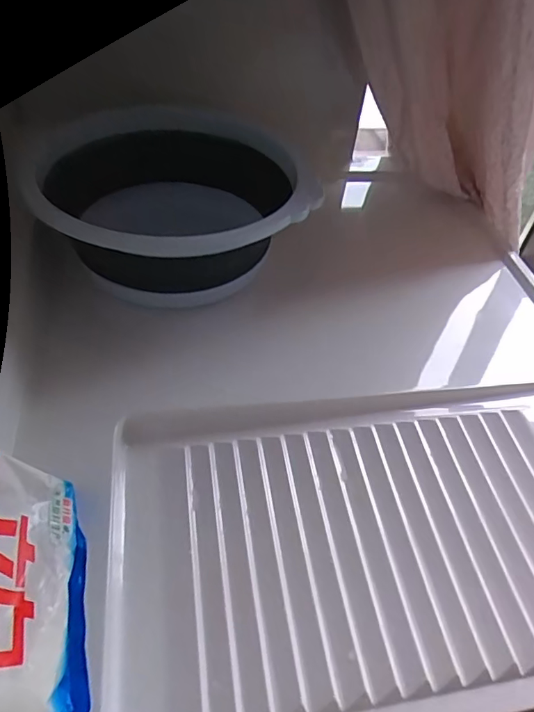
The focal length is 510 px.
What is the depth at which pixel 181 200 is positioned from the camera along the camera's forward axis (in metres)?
0.631

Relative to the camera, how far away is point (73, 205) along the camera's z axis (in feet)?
1.931

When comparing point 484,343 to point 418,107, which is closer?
point 418,107

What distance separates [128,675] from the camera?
1.122 ft

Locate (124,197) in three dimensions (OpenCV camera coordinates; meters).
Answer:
(-0.169, -0.188, 0.608)

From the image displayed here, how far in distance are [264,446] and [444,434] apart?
0.170 meters

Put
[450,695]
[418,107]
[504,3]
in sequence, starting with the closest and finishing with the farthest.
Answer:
[450,695] < [504,3] < [418,107]

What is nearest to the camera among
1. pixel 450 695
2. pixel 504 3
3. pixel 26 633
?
pixel 26 633

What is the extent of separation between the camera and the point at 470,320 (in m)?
1.574

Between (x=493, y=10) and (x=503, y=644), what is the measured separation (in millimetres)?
578

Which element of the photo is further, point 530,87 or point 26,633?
point 530,87

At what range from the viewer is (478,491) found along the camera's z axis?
44.3cm

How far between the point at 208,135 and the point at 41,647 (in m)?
0.529

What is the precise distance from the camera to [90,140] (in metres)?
0.587

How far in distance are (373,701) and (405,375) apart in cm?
45.0

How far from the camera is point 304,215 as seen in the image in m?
0.482

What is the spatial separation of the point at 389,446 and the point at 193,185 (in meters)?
0.390

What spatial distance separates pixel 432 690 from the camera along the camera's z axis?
0.342m

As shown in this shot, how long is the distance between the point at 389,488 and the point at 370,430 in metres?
0.059

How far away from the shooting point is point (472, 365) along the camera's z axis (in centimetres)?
176.0

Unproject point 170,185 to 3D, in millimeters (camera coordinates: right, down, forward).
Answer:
(-117, -208, 624)

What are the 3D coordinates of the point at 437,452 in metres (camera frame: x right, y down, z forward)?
(0.155, 0.088, 0.467)

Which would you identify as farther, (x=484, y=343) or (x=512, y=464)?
(x=484, y=343)
